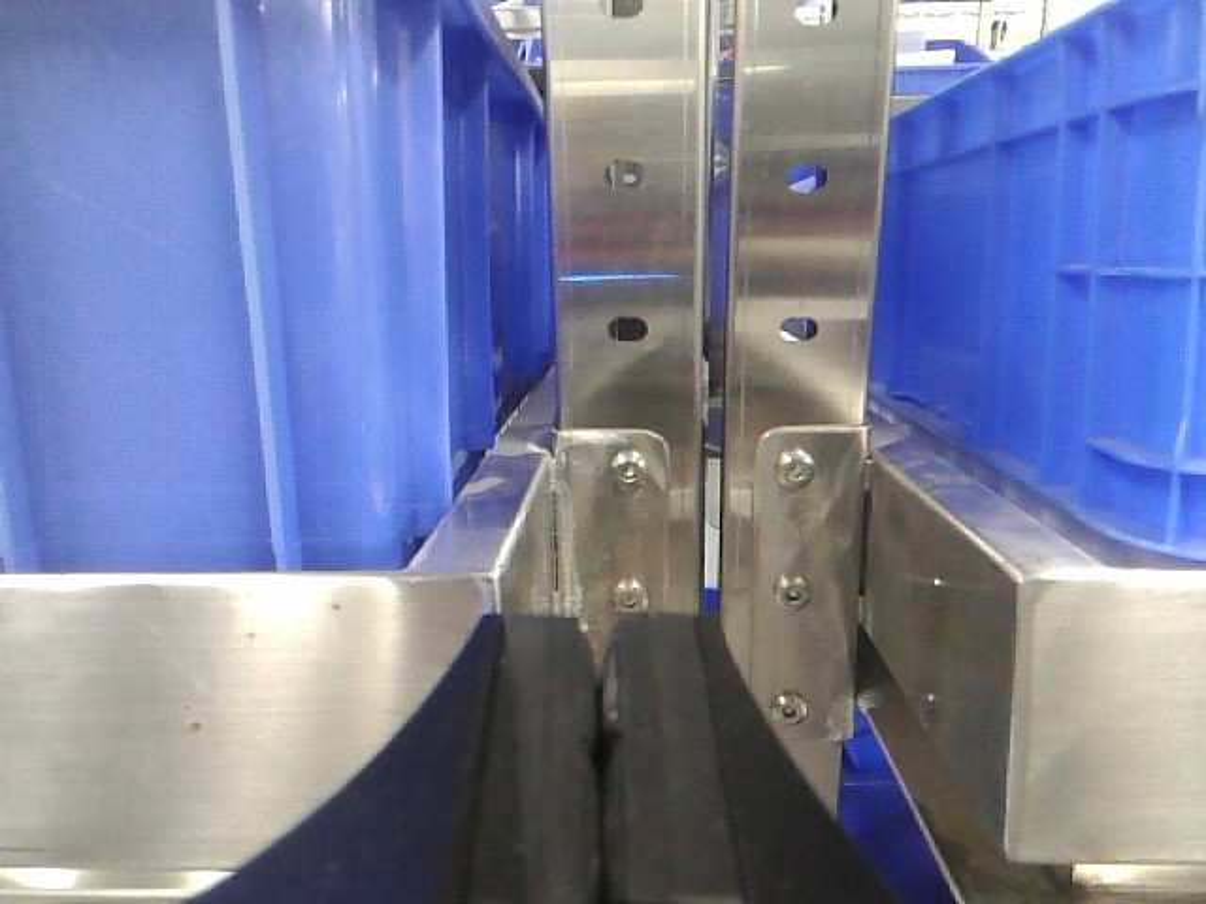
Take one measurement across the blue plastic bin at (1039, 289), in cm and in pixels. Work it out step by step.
Physical size: about 15.2 cm
Endpoints: (1039, 42), (1039, 488)
Apparent size = 488 - 42 = 446 px
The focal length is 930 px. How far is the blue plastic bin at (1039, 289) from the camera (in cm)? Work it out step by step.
Depth = focal length * physical size / apparent size = 930 * 15.2 / 446 = 31.7 cm
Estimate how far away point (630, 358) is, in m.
0.32
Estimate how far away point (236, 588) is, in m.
0.21
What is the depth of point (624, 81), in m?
0.28
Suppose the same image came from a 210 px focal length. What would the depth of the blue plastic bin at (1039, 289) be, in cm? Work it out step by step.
Depth = focal length * physical size / apparent size = 210 * 15.2 / 446 = 7.2 cm
